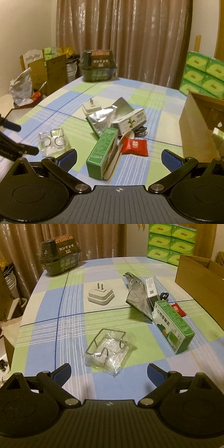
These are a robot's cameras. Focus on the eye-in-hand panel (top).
Question: Please determine how far apart the green box at (x=102, y=151) and point (x=135, y=107) are.
A. 6.7 inches
B. 34.6 inches
C. 11.6 inches
D. 20.0 inches
Answer: C. 11.6 inches

Question: Work out how far the green box at (x=102, y=151) is from the camera's viewpoint.
A. 1.7 inches
B. 3.1 inches
C. 5.4 inches
D. 9.7 inches
Answer: D. 9.7 inches

Question: Give an estimate of the distance between point (x=99, y=18) and the cardboard box at (x=199, y=130).
A. 64.2 inches
B. 20.4 inches
C. 36.2 inches
D. 11.5 inches
Answer: A. 64.2 inches

Question: I'm trying to tell which is farther from the camera, the red sachet at (x=134, y=145) or the cardboard box at (x=199, y=130).
A. the cardboard box
B. the red sachet
Answer: B. the red sachet

Question: Distance of point (x=99, y=18) from the lens?
A. 18.1 inches
B. 50.7 inches
C. 30.3 inches
Answer: B. 50.7 inches

